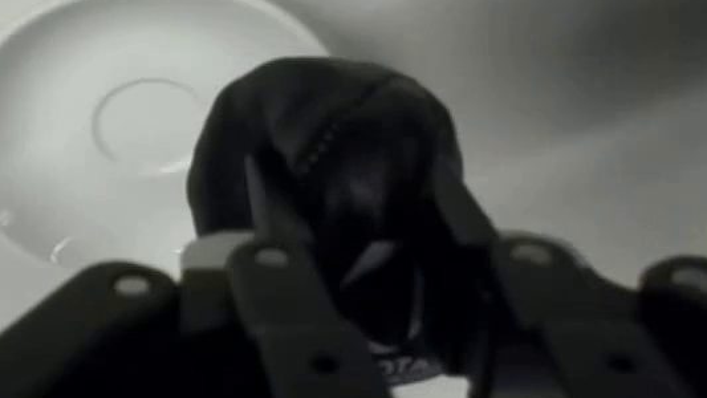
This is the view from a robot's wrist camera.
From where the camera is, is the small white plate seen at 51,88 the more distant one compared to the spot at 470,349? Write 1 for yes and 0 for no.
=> 1
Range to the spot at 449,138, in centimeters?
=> 17.2 cm
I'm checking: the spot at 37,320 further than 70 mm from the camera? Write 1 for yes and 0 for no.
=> 1
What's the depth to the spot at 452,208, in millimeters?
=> 151 mm
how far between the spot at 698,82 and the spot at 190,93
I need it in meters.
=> 0.157 m
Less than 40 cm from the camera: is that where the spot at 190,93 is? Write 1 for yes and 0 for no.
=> 1
